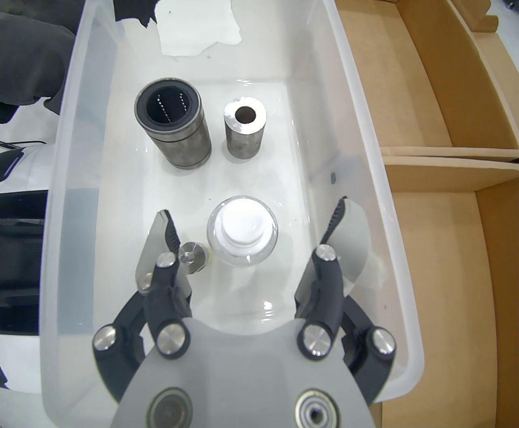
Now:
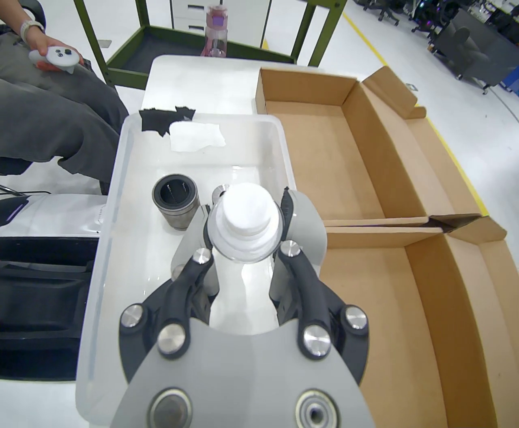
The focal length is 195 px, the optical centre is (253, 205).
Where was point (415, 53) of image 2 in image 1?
out of view
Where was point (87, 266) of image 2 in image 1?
hidden
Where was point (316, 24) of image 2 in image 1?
out of view
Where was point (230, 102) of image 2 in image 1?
out of view
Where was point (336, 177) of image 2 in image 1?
[392, 97]
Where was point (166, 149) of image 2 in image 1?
[155, 54]
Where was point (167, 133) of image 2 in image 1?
[152, 19]
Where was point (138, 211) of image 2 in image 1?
[128, 145]
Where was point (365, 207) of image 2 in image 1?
[430, 139]
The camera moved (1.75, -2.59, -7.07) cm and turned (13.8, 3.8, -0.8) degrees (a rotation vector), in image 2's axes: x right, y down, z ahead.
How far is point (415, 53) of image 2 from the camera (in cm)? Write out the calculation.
In image 1: out of view, so can't triangulate
Estimated depth ≈ 237.4 cm
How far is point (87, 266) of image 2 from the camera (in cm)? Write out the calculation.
In image 1: hidden, so can't triangulate
Estimated depth ≈ 55.7 cm
